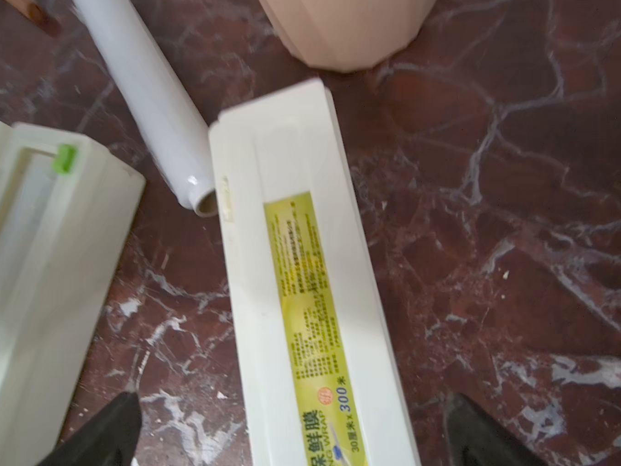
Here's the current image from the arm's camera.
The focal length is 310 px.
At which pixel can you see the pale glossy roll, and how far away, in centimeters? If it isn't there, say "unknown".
(144,89), 27.9 cm
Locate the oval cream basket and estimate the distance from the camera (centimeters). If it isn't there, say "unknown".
unknown
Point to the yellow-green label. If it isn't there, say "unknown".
(311,315)
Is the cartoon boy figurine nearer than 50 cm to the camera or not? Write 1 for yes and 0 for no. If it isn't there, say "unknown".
unknown
